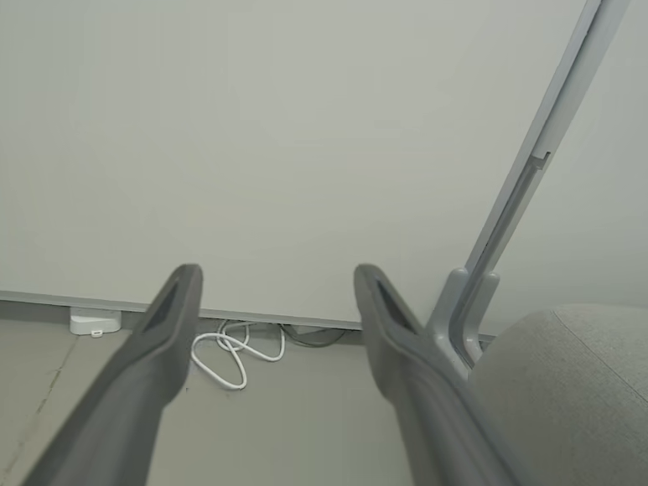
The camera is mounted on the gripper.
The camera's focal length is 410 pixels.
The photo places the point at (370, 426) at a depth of 75 centimetres.
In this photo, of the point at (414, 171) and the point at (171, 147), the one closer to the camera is the point at (171, 147).
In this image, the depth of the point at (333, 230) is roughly 77 centimetres.
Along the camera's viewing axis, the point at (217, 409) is 69 centimetres out.
